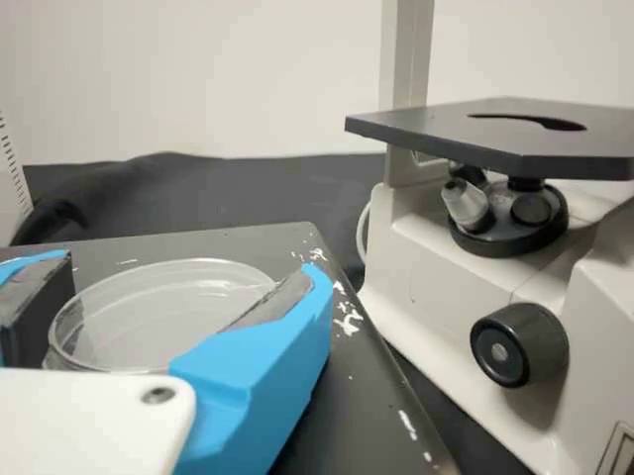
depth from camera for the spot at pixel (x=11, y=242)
Close to 0.530 m.
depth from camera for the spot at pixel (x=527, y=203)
Close to 0.286 m.
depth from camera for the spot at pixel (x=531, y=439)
Close to 0.260 m.
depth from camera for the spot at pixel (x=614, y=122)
Close to 0.271 m.
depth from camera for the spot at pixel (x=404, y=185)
Close to 0.361 m.
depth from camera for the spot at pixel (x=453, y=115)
Close to 0.314 m.
